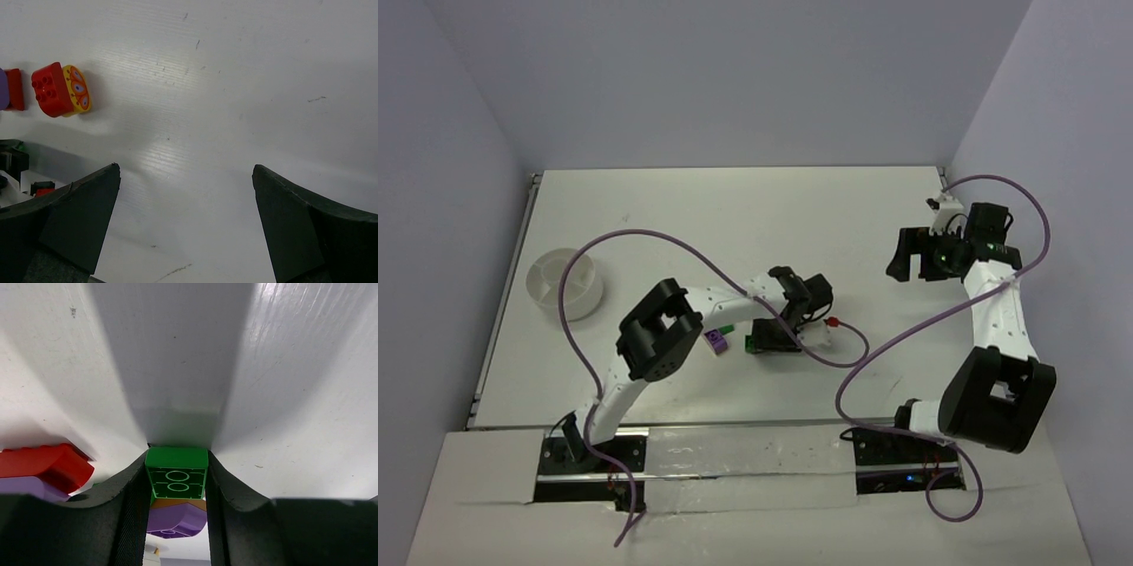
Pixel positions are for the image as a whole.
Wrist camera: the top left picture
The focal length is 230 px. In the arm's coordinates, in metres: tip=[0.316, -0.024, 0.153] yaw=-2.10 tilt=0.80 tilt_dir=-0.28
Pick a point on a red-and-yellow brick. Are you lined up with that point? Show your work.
Red-and-yellow brick: pixel (61, 88)
Going straight down, the gripper lands at: (219, 143)
Error right in the picture: about -0.182 m
Error up in the picture: about 0.067 m
Picture right, in the arm's axes = (cos(yaw), sin(yaw)) = (cos(-2.10), sin(-2.10)) = (-0.505, -0.863)
Picture up, in the arm's axes = (-sin(yaw), cos(yaw)) = (0.863, -0.505)
Move = error right * picture right + error up * picture up = -0.182 * (-0.505, -0.863) + 0.067 * (0.863, -0.505) = (0.150, 0.123) m
Goal = tip + move = (0.316, -0.024) + (0.150, 0.123) = (0.466, 0.099) m
Length of the move = sqrt(0.150^2 + 0.123^2) = 0.194 m
Lined up (within 0.02 m)? 0.194 >= 0.02, so no
